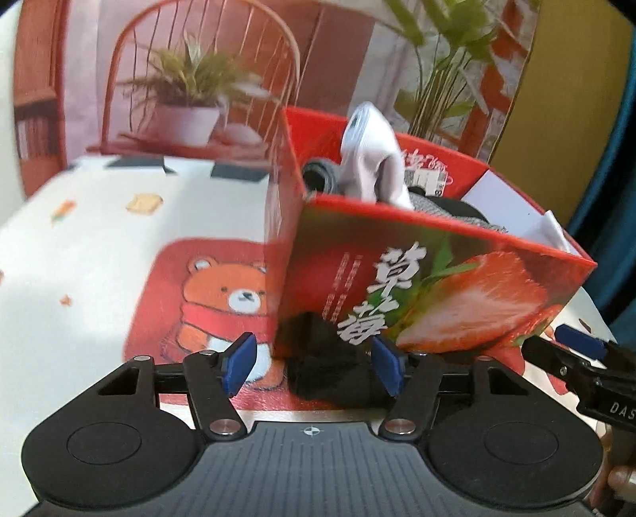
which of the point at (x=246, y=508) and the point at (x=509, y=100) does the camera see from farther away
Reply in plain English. From the camera's viewpoint, the farther of the point at (x=246, y=508) and the point at (x=509, y=100) is the point at (x=509, y=100).
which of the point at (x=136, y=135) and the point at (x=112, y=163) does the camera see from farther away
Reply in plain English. From the camera's viewpoint, the farther of the point at (x=136, y=135) and the point at (x=112, y=163) is the point at (x=136, y=135).
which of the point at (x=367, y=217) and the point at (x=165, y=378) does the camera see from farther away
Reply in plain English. From the camera's viewpoint, the farther of the point at (x=367, y=217) and the point at (x=165, y=378) is the point at (x=367, y=217).
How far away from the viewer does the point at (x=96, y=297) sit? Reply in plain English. The depth of the point at (x=96, y=297) is 0.195m.
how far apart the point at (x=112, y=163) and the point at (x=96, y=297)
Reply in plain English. The direct distance between the point at (x=112, y=163) and the point at (x=96, y=297) works out to 0.306m.
